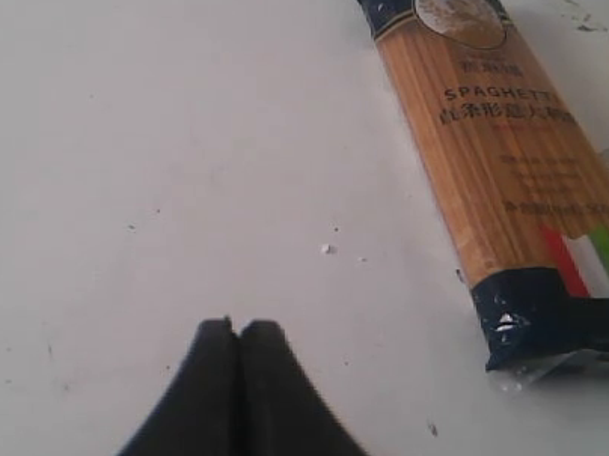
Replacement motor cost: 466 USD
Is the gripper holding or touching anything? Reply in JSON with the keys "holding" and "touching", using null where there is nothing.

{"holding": null, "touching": null}

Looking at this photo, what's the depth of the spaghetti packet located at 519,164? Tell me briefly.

Maybe 35.8 centimeters.

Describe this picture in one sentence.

A packet of spaghetti lies on a white, speckled surface, with the dark tips of a gripper showing at the bottom.

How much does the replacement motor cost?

466 USD

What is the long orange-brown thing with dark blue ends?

It is a packet of spaghetti.

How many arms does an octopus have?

Eight arms

